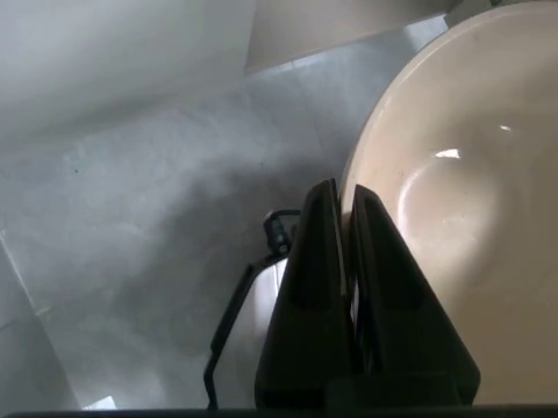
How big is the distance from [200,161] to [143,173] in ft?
0.315

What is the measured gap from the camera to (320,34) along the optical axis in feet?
1.920

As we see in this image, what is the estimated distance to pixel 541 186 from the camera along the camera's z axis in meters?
0.151

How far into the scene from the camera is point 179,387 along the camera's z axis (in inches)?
28.14

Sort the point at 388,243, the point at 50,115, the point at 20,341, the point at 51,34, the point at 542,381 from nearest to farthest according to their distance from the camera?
the point at 388,243 < the point at 542,381 < the point at 51,34 < the point at 50,115 < the point at 20,341

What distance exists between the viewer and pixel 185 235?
685 mm

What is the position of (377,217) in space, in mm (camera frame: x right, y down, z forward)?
(25, 2, 95)

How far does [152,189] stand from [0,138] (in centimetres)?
25.1

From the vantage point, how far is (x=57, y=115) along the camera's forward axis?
436 millimetres

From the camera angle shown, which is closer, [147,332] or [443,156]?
[443,156]

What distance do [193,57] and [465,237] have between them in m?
0.354

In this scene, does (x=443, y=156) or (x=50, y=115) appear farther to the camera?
(x=50, y=115)

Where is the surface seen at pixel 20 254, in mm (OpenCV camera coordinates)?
(-408, 73, 637)

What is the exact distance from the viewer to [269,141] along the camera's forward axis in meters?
0.697

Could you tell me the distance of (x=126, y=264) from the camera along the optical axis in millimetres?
673

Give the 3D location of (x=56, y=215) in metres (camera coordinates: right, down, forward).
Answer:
(-0.358, 0.010, 0.647)

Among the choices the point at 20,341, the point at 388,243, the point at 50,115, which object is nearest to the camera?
the point at 388,243

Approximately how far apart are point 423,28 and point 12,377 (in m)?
0.901

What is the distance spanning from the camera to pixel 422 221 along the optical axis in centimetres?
15.5

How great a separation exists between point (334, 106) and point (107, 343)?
1.920ft

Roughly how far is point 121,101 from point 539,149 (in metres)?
0.451

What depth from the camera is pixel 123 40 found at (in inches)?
12.58

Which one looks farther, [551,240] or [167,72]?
[167,72]
